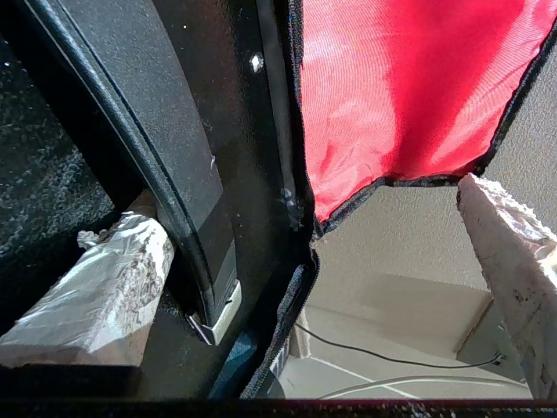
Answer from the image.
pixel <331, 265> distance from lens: 569mm.
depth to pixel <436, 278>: 463mm.
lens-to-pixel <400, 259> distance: 479mm.
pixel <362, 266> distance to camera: 531mm.
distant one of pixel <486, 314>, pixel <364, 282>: Pixel <364, 282>.
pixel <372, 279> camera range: 541mm.
